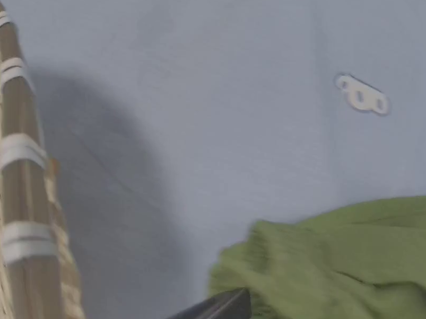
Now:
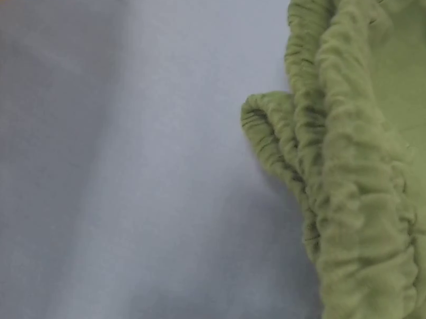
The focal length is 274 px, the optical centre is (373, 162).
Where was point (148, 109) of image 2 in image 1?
[171, 292]
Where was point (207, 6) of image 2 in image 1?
[198, 178]
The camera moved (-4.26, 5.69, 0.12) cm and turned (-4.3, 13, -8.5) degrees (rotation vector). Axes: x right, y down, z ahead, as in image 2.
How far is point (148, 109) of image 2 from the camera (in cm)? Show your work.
Same point in image 1: (171, 292)
Lens distortion: too large to triangulate
Depth by eye ≈ 8.1 cm
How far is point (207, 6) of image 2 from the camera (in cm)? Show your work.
Same point in image 1: (198, 178)
Lens distortion: too large to triangulate
Depth by eye ≈ 10.5 cm
